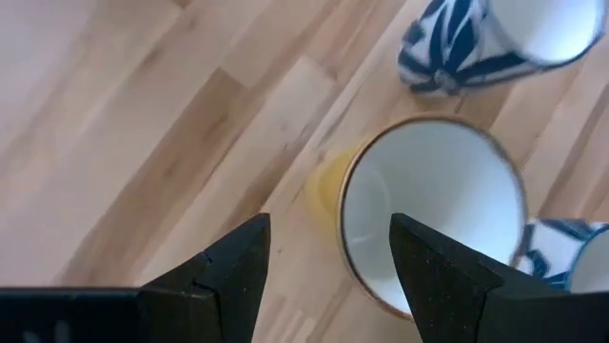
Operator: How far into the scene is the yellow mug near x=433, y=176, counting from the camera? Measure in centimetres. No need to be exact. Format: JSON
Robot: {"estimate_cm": 15}
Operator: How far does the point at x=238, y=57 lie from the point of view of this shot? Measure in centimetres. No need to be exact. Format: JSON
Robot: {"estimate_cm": 23}
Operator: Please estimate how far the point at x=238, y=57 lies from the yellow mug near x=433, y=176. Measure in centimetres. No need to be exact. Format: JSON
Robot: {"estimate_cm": 17}
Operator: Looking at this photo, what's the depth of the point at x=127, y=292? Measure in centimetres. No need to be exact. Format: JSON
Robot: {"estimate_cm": 3}
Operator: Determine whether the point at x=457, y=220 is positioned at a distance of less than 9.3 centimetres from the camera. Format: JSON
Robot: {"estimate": false}
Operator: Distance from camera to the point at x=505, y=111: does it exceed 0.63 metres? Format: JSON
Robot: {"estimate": false}
